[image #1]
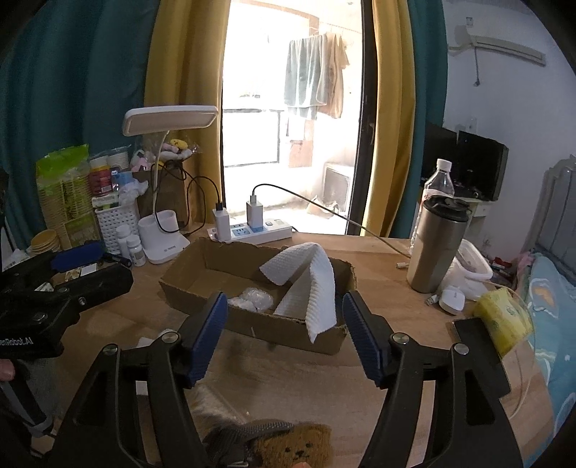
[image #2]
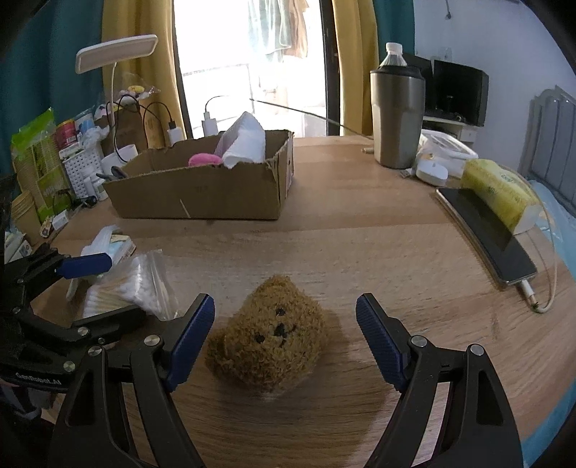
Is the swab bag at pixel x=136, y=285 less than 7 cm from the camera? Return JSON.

{"estimate": false}

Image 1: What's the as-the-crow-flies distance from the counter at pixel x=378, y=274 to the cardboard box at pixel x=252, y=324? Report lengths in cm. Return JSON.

{"estimate_cm": 26.6}

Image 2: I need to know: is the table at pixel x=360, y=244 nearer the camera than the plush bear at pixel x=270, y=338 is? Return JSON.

{"estimate": false}

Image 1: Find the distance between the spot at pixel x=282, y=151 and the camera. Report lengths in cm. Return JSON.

{"estimate_cm": 205.7}

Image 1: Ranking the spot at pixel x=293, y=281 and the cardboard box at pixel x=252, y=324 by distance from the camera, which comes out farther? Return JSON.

{"estimate": "spot at pixel x=293, y=281"}

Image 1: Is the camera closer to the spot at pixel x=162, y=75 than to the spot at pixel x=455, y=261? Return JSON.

{"estimate": false}

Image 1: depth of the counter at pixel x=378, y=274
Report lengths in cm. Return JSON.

{"estimate_cm": 39.6}

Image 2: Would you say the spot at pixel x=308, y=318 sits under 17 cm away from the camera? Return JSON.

{"estimate": true}

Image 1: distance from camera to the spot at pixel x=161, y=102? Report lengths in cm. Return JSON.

{"estimate_cm": 45.1}

